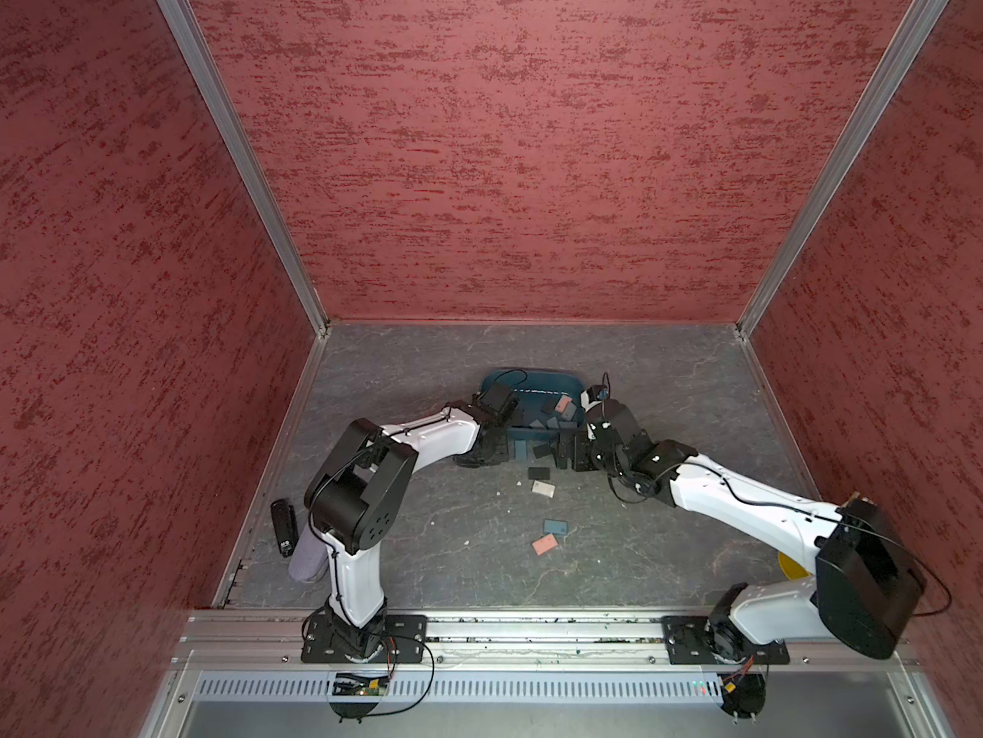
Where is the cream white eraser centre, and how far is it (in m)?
(542, 487), 0.930 m
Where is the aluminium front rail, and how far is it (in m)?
(458, 642), 0.766 m
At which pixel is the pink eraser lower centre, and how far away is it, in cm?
(548, 543), 85.4 cm
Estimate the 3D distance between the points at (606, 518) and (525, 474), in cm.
18.7
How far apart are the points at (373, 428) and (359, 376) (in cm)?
61.4
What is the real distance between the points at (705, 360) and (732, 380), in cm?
8.1
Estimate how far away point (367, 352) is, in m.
1.17
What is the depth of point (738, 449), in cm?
99.6
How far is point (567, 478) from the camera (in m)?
0.95
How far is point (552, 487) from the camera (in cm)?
92.6
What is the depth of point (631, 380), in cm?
111.6
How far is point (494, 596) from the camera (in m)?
0.81
